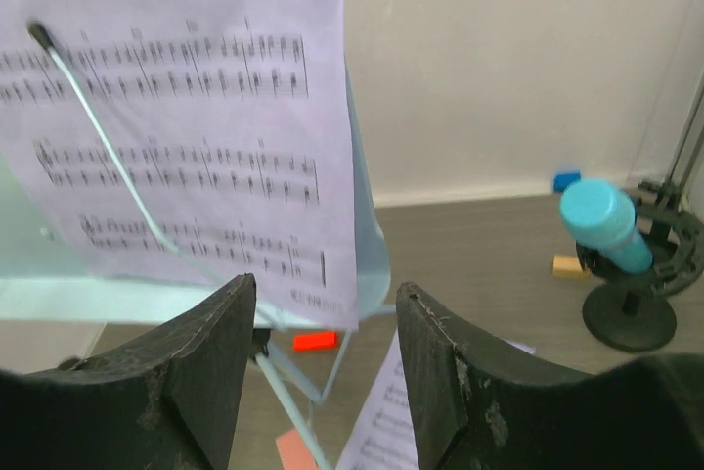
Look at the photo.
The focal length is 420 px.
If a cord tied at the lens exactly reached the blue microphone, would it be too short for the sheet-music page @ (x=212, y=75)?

no

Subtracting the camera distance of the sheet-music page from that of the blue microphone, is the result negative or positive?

positive

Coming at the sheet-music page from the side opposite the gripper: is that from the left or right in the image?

left

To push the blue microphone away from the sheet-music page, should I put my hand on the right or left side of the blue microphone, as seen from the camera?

left

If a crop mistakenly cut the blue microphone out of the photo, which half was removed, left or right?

right

